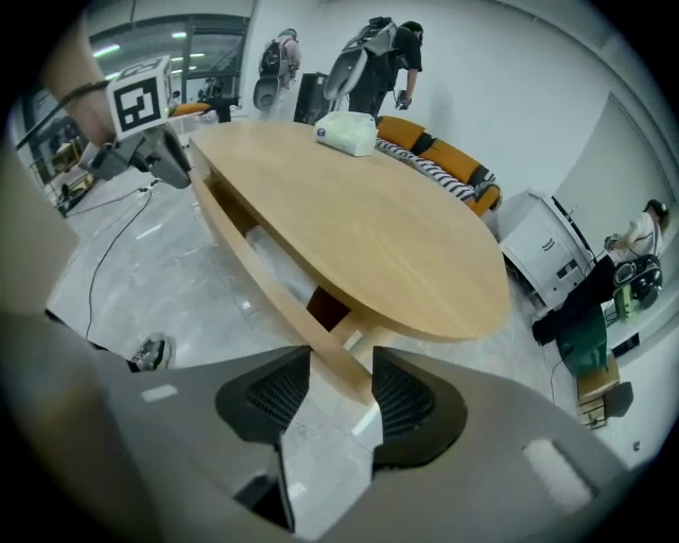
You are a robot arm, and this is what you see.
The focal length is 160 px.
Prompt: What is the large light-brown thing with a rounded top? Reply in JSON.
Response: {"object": "wooden table"}

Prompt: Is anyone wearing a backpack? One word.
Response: Yes

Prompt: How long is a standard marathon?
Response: A standard marathon is about 42.2 kilometres long.

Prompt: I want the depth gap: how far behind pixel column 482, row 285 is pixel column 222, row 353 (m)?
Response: 0.23 m

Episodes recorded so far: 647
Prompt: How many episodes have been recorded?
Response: 647 episodes have been recorded so far.

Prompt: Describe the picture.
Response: A gripper is held near the open drawer of a rounded wooden table in a bright room, with several people and an orange sofa in the background.

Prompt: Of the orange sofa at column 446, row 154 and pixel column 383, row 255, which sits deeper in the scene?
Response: The orange sofa at column 446, row 154

